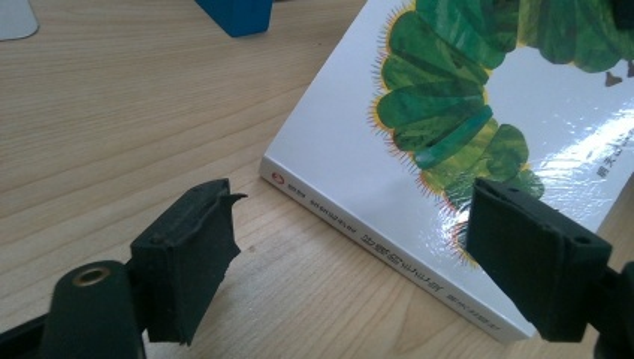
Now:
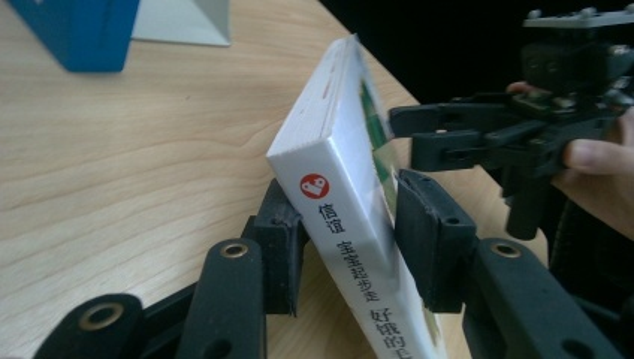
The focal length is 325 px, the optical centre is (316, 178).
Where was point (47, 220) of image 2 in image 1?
[242, 145]
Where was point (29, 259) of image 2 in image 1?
[237, 170]
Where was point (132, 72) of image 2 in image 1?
[274, 29]
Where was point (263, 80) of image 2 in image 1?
hidden
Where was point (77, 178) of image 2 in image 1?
[253, 116]
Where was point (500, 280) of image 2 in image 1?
on the gripper
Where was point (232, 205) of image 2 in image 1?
hidden
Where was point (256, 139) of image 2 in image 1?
hidden
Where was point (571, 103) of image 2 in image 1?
out of view
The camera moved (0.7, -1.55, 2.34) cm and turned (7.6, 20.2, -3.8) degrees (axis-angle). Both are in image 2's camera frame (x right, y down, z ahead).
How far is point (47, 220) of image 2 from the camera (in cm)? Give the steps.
Same point in image 1: (242, 145)
Lens distortion: small
Corrected for the turn = (242, 145) rotated by (-7.6, -20.2, 3.8) degrees = (107, 177)
Shift in x = 107 - 47 = 60 px
Pixels from centre = 107 - 316 = -209 px
Depth = (focal length * move right - pixels from centre * move ahead) / shift = (325 * 0.7 - (-209) * 2.34) / 60 = (227.5 - (-489.06)) / 60 = 716.56 / 60 = 11.9 cm
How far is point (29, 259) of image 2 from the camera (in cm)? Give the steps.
Same point in image 1: (237, 170)
Lens distortion: small
Corrected for the turn = (237, 170) rotated by (-7.6, -20.2, 3.8) degrees = (96, 206)
Shift in x = 96 - 29 = 67 px
Pixels from centre = 96 - 316 = -220 px
Depth = (focal length * move right - pixels from centre * move ahead) / shift = (325 * 0.7 - (-220) * 2.34) / 67 = (227.5 - (-514.8)) / 67 = 742.3 / 67 = 11.1 cm
